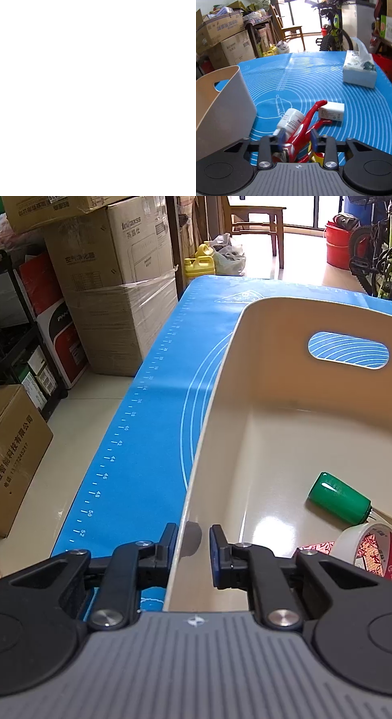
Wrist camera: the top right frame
### Say which is nearer to the lens: the blue ringed mat located at [314, 78] or the white pill bottle located at [291, 119].
the white pill bottle

### Say which is nearer to the lens: the white rectangular charger block located at [331, 111] or the surface at [357, 81].
the white rectangular charger block located at [331, 111]

### Say which is nearer to the lens: the soft tissue pack located at [359, 72] or the surface at [227, 27].
the soft tissue pack located at [359, 72]

### Say which is nearer to the lens: the surface at [216, 56] or the surface at [345, 41].
the surface at [216, 56]

### Say which is nearer to the lens: the surface at [371, 113] or the surface at [362, 35].
the surface at [371, 113]

